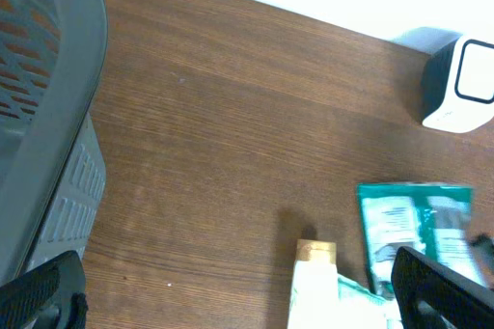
Seen from the gripper's frame, the fingertips reach the grey basket seen at 19,30 by moving 0.15 m to the left, 0.06 m up and 0.15 m forward.
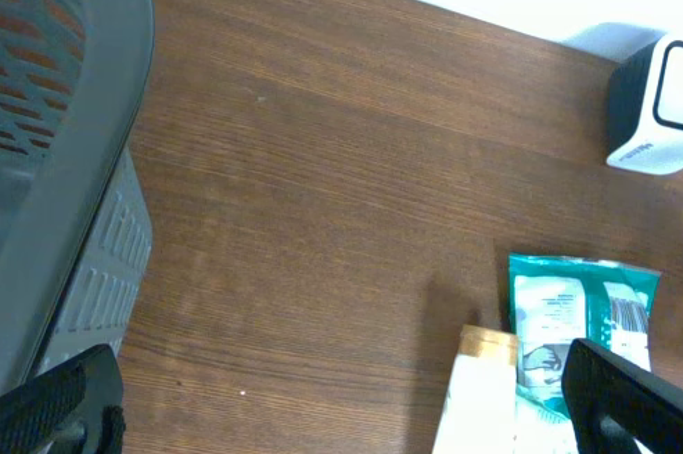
Seen from the gripper's frame, the fingertips reach the grey basket seen at 28,28 by moving 0.14 m to the left, 0.06 m up and 0.15 m forward.
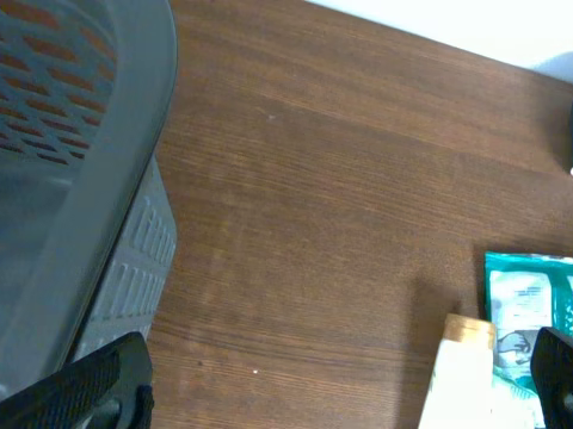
Seen from the gripper's frame, the fingertips reach the grey basket seen at 68,60 by moving 0.15 m to the left, 0.06 m up and 0.15 m forward.
